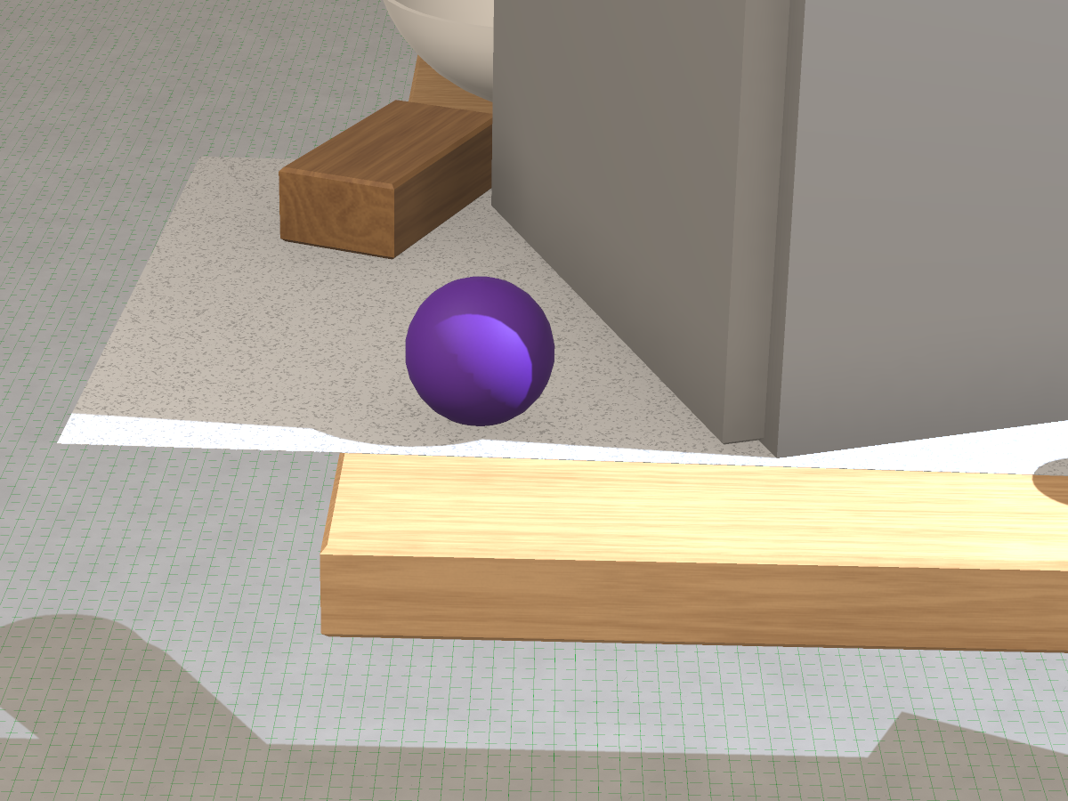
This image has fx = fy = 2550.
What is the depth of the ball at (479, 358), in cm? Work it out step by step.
Actual span ≈ 4.6 cm
Endpoints: (479, 276), (479, 425)
Span in the image = 425 - 276 = 149 px
Distance = focal length × actual span / span in the image = 2550 × 4.6 / 149 = 78.7 cm
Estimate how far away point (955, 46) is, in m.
0.750
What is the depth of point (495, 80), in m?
0.966
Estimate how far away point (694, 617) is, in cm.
73.3
